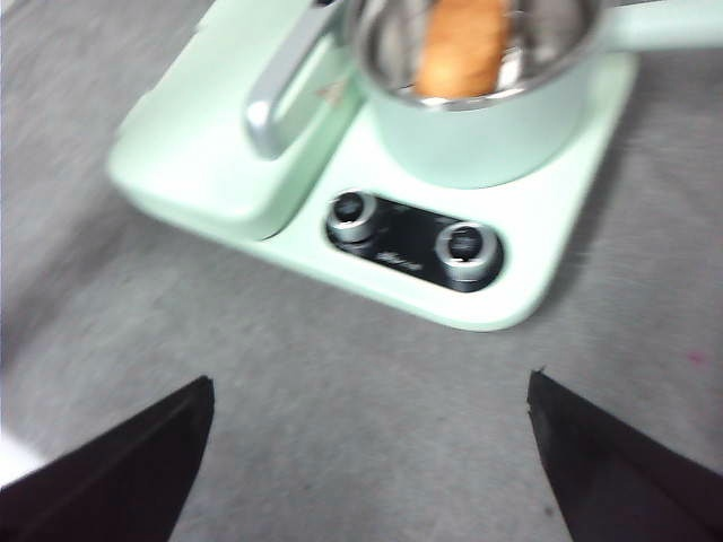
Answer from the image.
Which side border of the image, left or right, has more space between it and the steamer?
Left
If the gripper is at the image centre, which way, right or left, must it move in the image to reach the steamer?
Right
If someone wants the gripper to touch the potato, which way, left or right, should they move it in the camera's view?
Right
